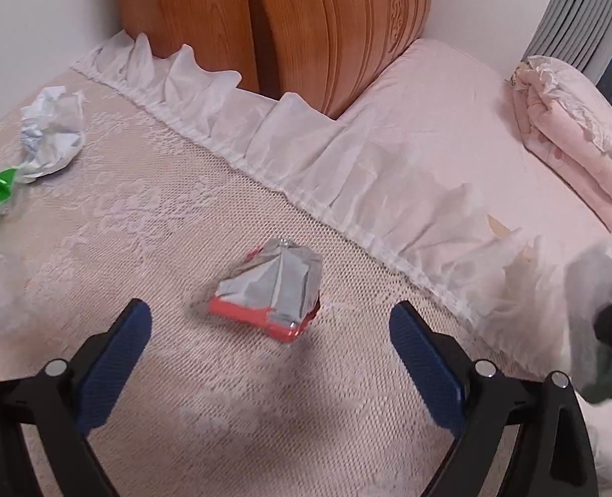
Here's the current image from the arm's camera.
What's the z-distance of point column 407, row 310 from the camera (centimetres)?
10.6 cm

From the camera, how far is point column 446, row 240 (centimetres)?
18.7 cm

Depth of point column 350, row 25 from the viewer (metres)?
0.480 m

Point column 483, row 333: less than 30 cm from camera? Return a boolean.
true

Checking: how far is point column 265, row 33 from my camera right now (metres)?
0.333 m

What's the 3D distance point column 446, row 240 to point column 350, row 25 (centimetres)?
51.9 cm

